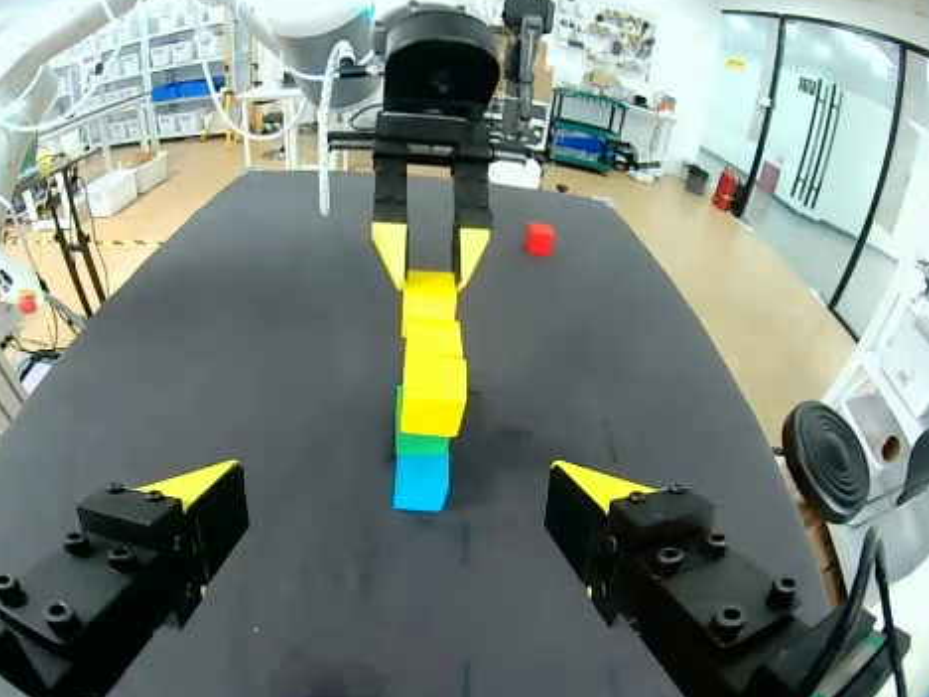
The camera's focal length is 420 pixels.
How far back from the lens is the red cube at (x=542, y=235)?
Approximately 49.3 cm
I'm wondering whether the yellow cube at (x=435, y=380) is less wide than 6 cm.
Yes
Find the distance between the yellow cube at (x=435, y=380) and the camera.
Approximately 20.6 cm
